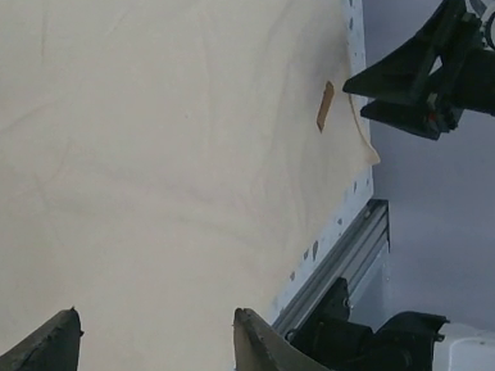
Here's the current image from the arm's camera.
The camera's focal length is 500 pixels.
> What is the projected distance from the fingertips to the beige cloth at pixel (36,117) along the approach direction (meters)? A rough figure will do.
Around 0.16 meters forward.
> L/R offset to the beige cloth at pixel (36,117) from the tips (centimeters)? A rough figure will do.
My estimate is 8 centimeters to the left.
